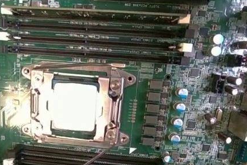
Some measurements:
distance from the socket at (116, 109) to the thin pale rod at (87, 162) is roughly five centimetres
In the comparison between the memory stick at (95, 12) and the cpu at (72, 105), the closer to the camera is the memory stick.
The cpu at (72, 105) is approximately four centimetres in width.
